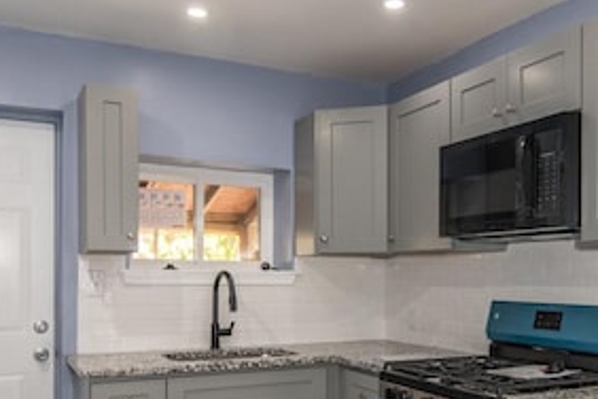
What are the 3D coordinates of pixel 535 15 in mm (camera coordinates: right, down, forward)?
(1090, -833, 3234)

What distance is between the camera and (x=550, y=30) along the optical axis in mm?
3122

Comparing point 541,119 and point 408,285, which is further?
point 408,285

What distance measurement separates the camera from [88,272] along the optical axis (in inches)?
144

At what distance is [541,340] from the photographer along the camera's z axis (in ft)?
9.29

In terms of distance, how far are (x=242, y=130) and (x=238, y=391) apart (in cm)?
152

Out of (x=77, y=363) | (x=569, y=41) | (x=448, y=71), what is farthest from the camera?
(x=448, y=71)

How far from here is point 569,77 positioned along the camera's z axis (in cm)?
254

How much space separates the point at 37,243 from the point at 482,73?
2.35 metres

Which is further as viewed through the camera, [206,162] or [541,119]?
[206,162]

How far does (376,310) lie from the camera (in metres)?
4.29

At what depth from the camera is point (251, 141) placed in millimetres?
4085

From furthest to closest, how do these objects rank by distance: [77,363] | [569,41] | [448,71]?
[448,71], [77,363], [569,41]

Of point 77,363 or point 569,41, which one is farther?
point 77,363

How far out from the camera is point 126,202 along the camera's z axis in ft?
11.4

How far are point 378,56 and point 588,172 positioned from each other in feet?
5.84

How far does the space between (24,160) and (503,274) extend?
2.46 m

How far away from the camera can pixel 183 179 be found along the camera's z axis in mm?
4051

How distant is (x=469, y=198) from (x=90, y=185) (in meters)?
1.75

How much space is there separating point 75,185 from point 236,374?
1252 mm

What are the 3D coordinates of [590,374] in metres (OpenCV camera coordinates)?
(1.13, 0.67, 2.55)

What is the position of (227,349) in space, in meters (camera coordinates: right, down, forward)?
(-0.38, 0.82, 3.81)

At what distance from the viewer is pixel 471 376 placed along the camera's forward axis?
2599 millimetres
